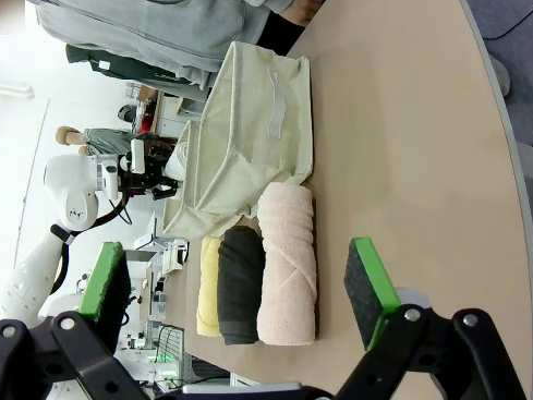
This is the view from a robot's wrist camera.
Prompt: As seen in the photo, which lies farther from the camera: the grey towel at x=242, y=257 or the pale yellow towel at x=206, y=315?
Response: The pale yellow towel

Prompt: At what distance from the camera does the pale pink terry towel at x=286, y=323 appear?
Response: About 17.9 inches

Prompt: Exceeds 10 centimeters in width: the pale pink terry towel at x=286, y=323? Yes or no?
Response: No

